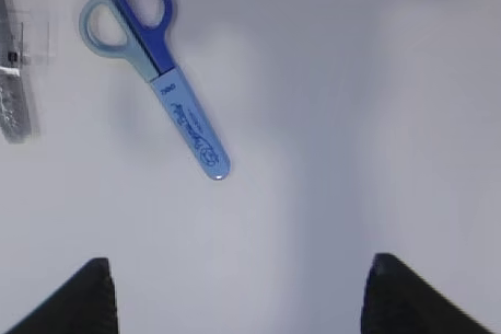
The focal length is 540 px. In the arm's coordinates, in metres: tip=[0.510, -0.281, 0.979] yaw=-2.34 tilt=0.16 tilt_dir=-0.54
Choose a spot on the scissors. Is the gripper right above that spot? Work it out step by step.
Scissors: at (146, 50)
Going straight down, the gripper lands at: (242, 112)
Offset right in the picture ≈ -0.054 m
Offset up in the picture ≈ 0.034 m
Picture right, in the arm's axes = (cos(yaw), sin(yaw)) = (cos(-2.34), sin(-2.34)) = (-0.696, -0.718)
Picture up, in the arm's axes = (-sin(yaw), cos(yaw)) = (0.718, -0.696)
Move = offset right · picture right + offset up · picture up = -0.054 · (-0.696, -0.718) + 0.034 · (0.718, -0.696) = (0.062, 0.015) m
New position = tip + move = (0.510, -0.281) + (0.062, 0.015) = (0.572, -0.266) m
Distance to move = √(0.062² + 0.015²) = 0.064 m
Lined up (within 0.02 m)? 0.064 ≥ 0.02, so no
